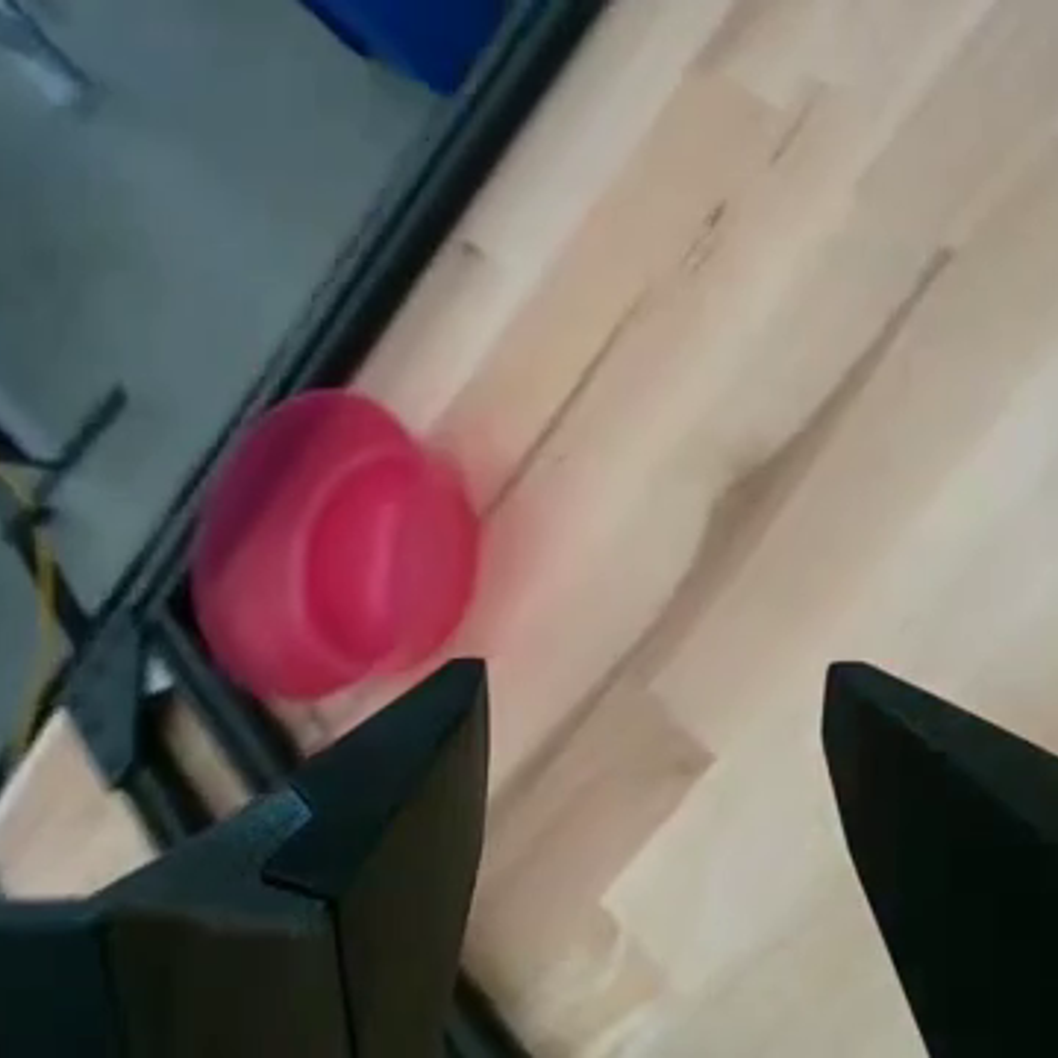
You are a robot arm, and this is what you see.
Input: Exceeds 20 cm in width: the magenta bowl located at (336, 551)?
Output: Nope.
